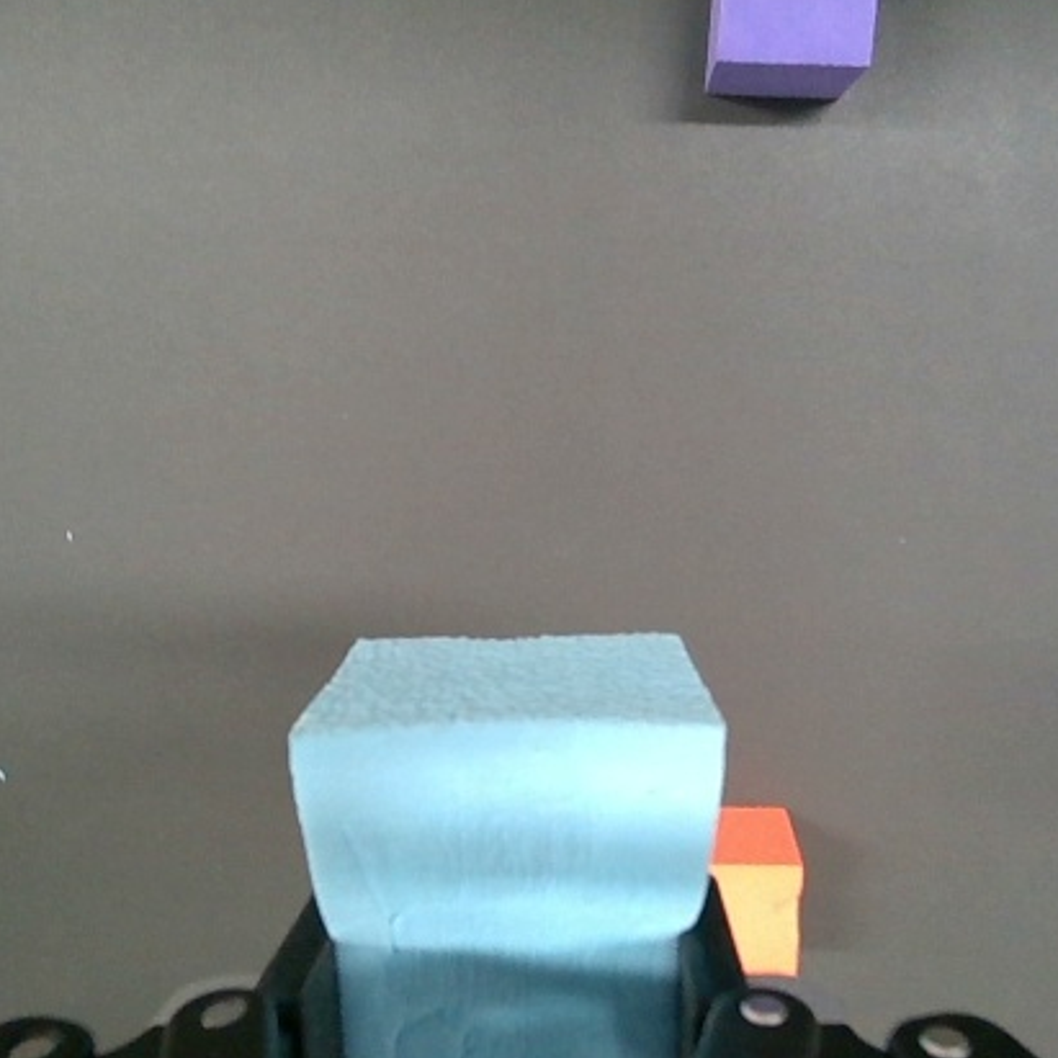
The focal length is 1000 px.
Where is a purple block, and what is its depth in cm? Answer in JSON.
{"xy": [794, 29], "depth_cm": 39.0}
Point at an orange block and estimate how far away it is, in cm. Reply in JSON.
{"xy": [758, 861], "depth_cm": 48.6}
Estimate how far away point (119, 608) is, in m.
0.54
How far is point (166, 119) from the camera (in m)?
0.47
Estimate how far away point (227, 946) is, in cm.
58.4
